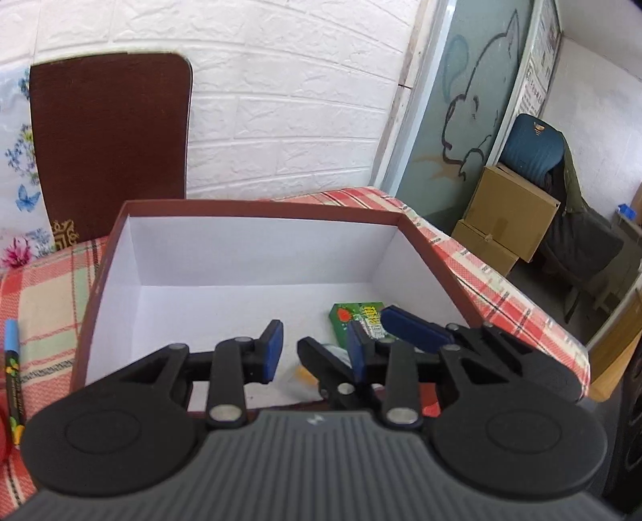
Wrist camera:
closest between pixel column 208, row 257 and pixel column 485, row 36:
Pixel column 208, row 257.
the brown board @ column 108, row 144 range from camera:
274mm.
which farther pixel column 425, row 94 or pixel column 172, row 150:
Pixel column 425, row 94.
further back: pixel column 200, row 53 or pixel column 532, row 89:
Pixel column 532, row 89.
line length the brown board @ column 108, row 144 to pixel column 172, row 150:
88mm.
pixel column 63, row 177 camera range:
250mm.
